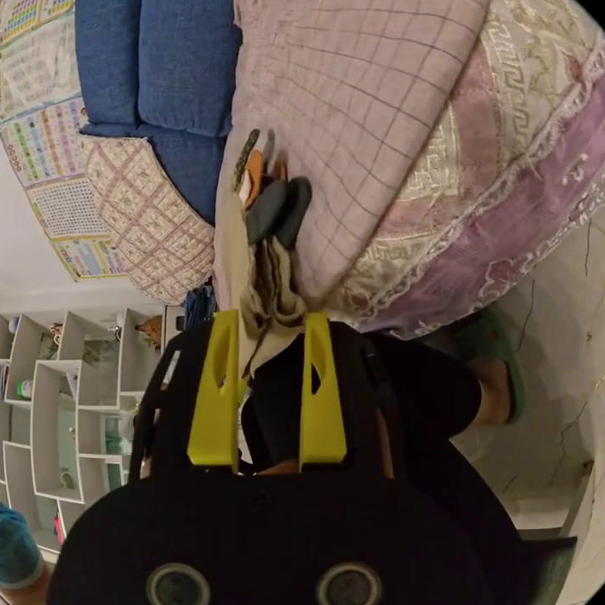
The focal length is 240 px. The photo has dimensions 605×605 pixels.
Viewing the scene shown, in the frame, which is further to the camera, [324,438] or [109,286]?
[109,286]

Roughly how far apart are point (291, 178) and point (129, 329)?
2468mm

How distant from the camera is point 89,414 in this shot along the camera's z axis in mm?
1490

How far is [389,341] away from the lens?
33.7cm

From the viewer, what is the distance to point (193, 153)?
74.9 centimetres

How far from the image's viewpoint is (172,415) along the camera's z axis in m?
0.06

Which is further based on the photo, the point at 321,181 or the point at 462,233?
the point at 321,181

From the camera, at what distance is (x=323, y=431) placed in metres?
0.07

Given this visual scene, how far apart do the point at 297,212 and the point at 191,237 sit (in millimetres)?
996

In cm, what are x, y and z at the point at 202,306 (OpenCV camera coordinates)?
(-54.7, 1.7, 125.3)

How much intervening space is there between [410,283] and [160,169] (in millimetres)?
978

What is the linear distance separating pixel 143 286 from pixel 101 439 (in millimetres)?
1714

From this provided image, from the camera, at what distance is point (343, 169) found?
0.516 feet

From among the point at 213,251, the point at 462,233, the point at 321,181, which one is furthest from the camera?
the point at 213,251

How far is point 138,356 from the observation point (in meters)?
2.14

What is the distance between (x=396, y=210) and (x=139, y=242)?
1.32m

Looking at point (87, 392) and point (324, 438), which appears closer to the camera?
point (324, 438)

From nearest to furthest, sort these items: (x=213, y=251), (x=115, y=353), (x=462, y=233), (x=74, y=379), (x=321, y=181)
1. (x=462, y=233)
2. (x=321, y=181)
3. (x=213, y=251)
4. (x=74, y=379)
5. (x=115, y=353)

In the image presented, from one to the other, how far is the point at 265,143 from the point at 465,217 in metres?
0.28

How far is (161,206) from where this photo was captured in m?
0.88

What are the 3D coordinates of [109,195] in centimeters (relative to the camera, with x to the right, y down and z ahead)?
(-86.1, -50.8, 81.7)

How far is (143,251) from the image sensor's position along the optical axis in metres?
1.13

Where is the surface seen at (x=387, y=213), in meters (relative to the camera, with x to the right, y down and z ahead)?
(0.060, -0.062, 0.157)
